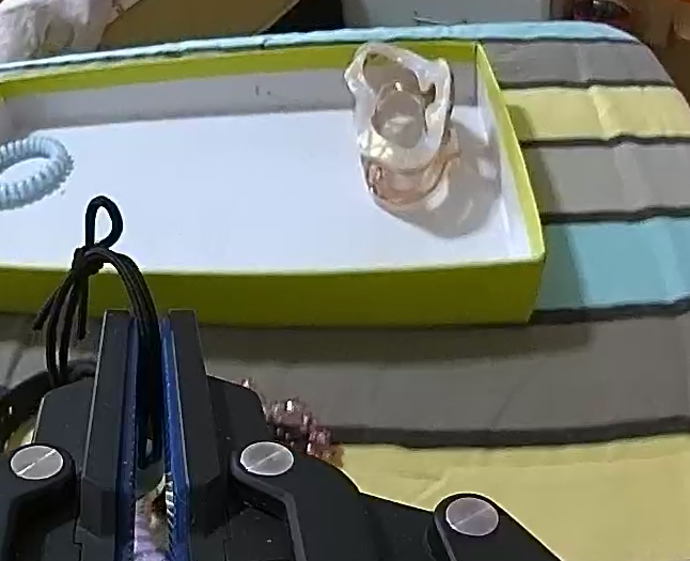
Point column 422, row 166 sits two hundred fifty-seven millimetres from the camera.
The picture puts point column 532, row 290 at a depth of two hundred twenty-eight millimetres.
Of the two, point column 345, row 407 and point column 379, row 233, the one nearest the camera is point column 345, row 407.
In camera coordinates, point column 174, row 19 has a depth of eight hundred thirty-three millimetres.
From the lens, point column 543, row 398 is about two hundred nineteen millimetres away.
